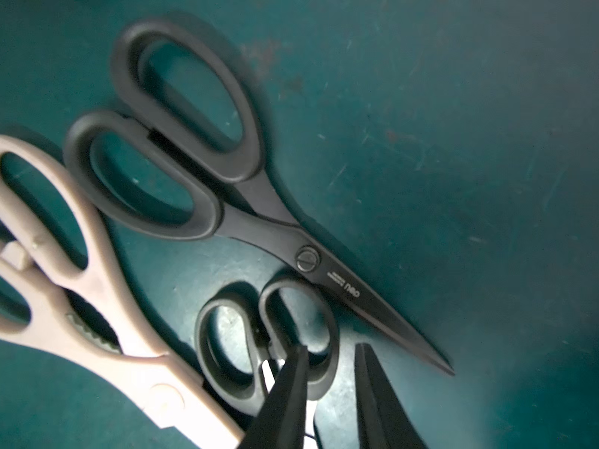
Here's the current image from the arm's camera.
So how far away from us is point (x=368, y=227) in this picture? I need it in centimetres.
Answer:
It's roughly 10.4 centimetres from the lens.
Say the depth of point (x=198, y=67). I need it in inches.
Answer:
Its depth is about 4.2 inches.
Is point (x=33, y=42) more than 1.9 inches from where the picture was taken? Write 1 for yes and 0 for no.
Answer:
1
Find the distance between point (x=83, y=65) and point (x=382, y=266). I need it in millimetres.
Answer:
Estimated: 150 millimetres.
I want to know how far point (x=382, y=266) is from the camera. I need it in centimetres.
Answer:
It's about 10.5 centimetres away.
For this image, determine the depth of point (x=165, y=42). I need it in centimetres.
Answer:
10.8 centimetres.
